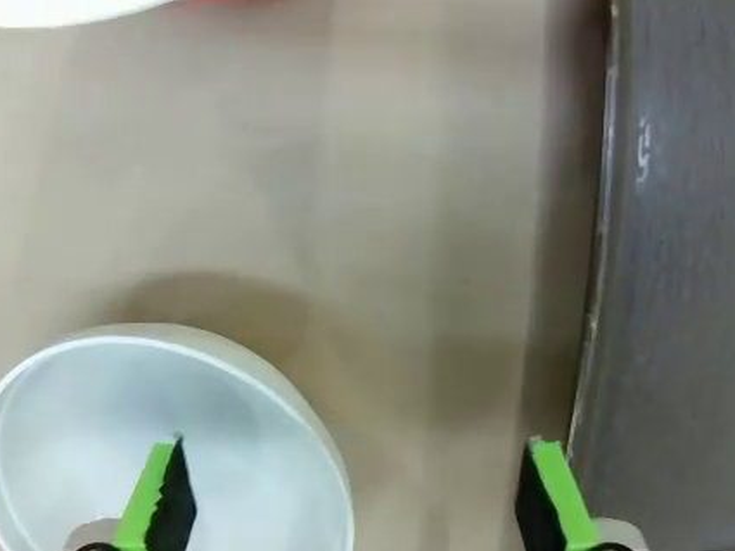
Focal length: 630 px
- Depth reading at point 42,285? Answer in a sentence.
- Measured from the camera, point 42,285 is 18.8 cm away.
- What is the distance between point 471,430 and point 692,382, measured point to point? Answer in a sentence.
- The Euclidean distance from point 471,430 to point 692,382 measures 8.0 cm.
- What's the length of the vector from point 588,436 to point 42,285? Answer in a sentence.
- Going straight from point 588,436 to point 42,285 covers 19.0 cm.
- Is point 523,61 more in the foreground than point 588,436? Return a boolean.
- True
